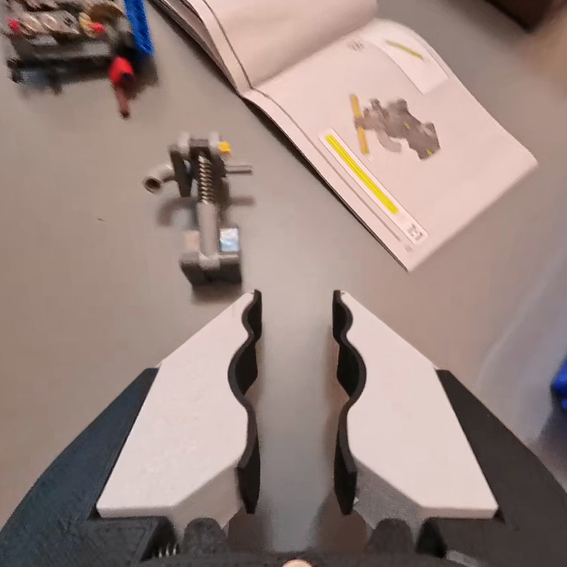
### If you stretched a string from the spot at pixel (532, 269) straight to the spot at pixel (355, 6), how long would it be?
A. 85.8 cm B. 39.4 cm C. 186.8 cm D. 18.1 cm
D. 18.1 cm

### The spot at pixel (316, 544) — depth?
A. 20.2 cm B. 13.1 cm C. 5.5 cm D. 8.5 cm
B. 13.1 cm

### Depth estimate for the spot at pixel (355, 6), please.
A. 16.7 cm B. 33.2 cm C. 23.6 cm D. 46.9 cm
C. 23.6 cm

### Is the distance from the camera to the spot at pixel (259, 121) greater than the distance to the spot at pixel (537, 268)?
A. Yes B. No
A. Yes

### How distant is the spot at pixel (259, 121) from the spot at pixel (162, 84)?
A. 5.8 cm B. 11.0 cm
A. 5.8 cm

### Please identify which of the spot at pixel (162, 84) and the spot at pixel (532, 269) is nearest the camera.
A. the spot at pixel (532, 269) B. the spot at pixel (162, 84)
A. the spot at pixel (532, 269)

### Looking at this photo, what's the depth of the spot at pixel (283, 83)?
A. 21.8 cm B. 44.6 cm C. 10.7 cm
A. 21.8 cm

